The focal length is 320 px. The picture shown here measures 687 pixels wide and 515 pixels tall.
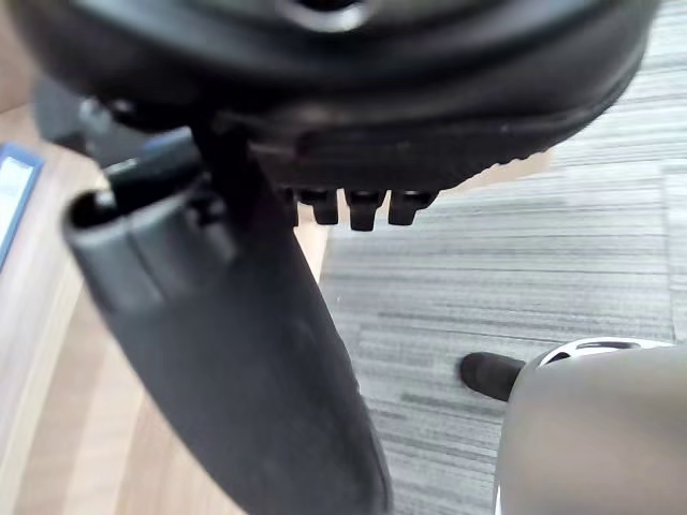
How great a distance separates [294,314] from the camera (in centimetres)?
6.0

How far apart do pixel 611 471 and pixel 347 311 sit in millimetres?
575

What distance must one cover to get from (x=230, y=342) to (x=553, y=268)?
614 mm

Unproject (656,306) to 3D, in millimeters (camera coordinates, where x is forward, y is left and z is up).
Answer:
(482, -458, -70)

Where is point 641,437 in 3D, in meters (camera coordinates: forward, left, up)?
(0.107, -0.098, -0.060)

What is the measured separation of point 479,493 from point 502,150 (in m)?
0.610

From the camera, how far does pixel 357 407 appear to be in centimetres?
7.5

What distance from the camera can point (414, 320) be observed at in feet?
2.019

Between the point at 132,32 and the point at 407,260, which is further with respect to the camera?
the point at 407,260

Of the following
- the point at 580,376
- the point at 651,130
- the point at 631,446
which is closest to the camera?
the point at 631,446

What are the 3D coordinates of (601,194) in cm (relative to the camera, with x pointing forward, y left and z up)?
(55.1, -42.7, 11.0)

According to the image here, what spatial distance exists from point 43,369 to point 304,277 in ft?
1.163

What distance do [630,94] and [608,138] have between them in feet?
0.314

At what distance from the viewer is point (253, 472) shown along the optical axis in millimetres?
66

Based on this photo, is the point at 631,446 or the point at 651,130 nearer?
the point at 631,446

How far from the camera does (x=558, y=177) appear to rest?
23.07 inches

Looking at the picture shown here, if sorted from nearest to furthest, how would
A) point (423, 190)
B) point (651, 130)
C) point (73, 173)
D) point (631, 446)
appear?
1. point (423, 190)
2. point (631, 446)
3. point (73, 173)
4. point (651, 130)

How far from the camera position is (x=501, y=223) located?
0.602 m

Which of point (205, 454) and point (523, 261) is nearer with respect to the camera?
point (205, 454)

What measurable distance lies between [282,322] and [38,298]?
372mm

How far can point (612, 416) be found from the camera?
0.390ft

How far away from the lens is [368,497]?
0.267 ft

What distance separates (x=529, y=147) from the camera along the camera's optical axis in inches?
2.42
